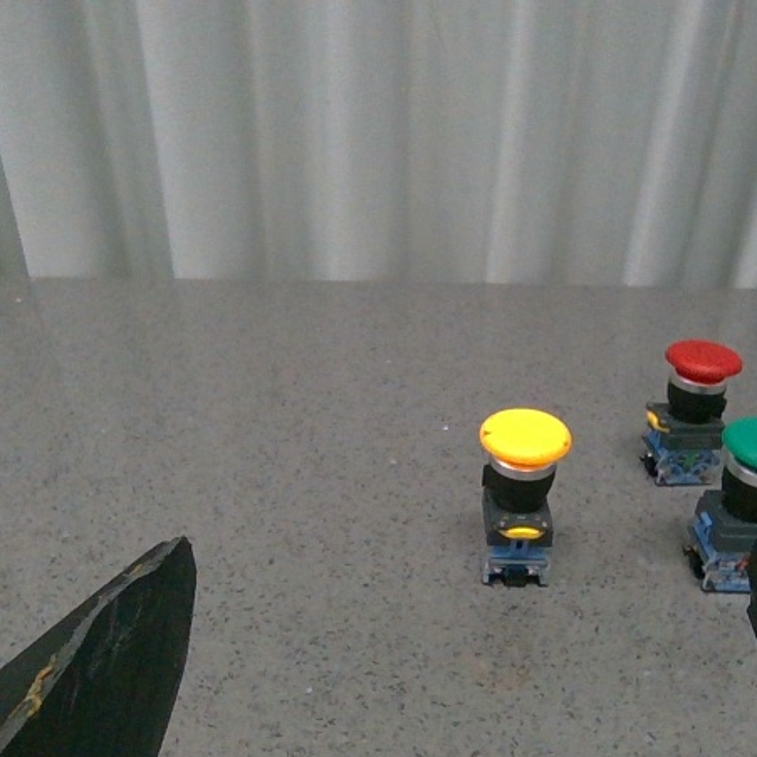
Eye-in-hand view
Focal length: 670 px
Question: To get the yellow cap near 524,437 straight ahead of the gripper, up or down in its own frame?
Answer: Down

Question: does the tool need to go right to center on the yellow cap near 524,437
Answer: Yes

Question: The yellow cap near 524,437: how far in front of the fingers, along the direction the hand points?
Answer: 16.4 cm

